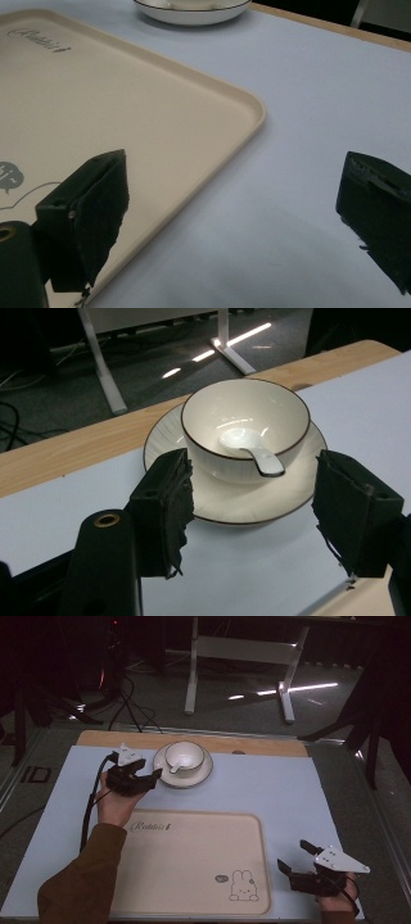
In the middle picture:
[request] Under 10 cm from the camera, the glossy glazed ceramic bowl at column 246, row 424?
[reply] No.
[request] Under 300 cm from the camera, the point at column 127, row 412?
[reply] Yes.
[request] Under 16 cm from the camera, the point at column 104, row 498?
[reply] No.
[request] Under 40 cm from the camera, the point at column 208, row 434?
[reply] Yes.
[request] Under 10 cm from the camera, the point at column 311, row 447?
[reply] No.
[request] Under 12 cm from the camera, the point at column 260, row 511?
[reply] No.
